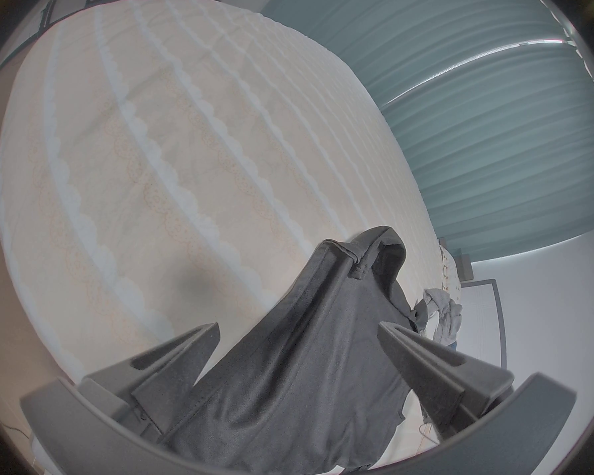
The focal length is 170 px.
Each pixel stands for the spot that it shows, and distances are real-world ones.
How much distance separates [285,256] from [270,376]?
0.116m

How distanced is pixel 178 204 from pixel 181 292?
0.224ft

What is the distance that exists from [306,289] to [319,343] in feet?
0.218

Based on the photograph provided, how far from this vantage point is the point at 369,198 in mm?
345

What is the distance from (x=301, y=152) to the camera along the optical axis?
0.767ft

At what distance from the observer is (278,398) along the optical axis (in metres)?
0.112

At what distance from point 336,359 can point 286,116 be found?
346 millimetres

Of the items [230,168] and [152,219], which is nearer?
[152,219]

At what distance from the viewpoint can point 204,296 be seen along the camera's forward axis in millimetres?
118

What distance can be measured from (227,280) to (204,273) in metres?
0.020

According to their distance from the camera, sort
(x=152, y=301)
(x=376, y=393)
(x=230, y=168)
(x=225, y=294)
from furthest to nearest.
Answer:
(x=376, y=393) > (x=230, y=168) > (x=225, y=294) > (x=152, y=301)

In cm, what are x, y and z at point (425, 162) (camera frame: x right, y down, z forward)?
(104.5, -62.2, 113.9)

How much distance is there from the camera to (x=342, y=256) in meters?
0.213

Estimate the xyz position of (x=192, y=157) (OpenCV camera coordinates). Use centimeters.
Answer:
(-9.4, -7.2, 13.2)

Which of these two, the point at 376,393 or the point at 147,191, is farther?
the point at 376,393

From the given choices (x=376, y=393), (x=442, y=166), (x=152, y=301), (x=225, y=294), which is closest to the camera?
(x=152, y=301)

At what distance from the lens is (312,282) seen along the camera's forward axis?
0.185 m

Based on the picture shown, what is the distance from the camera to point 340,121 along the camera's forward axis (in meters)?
0.361

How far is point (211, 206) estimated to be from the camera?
137 millimetres

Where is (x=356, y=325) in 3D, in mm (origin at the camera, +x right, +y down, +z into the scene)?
(84, 125, 221)

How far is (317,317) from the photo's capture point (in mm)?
166

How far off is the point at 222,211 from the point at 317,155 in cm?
18.4
